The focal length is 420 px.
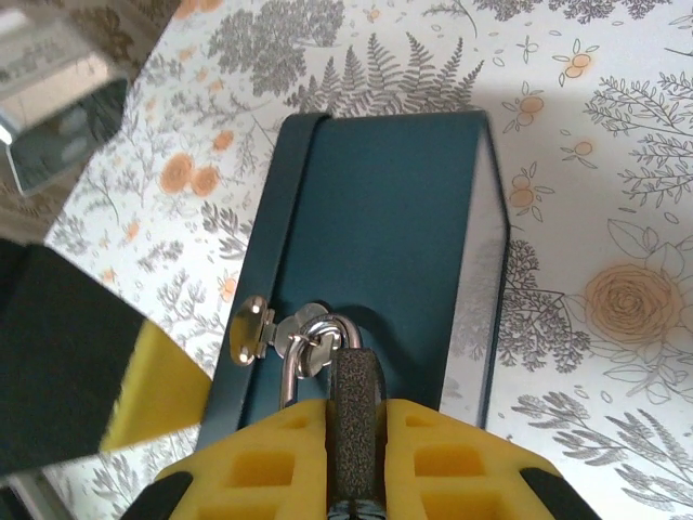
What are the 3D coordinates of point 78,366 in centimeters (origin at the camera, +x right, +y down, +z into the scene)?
(-6.7, 2.6, 10.3)

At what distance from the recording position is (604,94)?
0.238 m

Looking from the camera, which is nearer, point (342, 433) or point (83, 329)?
point (342, 433)

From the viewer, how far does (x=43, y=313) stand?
0.101 meters

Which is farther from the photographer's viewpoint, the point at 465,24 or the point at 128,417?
the point at 465,24

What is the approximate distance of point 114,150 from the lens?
44.1 cm

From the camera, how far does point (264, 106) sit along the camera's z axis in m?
0.358

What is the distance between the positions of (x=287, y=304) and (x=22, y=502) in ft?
1.210

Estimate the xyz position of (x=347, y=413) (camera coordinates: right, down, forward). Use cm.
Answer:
(0.0, 2.8, 7.6)

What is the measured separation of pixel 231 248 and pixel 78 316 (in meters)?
0.224

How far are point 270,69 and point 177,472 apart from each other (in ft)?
1.205

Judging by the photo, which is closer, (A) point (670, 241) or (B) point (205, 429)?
(B) point (205, 429)

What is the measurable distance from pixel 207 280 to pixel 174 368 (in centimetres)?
21.5

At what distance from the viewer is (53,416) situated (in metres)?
0.099

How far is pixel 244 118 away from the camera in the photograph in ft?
1.196

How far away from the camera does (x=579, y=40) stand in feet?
0.830

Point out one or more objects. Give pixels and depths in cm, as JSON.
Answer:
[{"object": "blue box", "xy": [401, 205], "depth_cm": 13.0}, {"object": "padlock", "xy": [356, 385], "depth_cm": 7.9}]

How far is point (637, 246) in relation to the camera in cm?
21.0
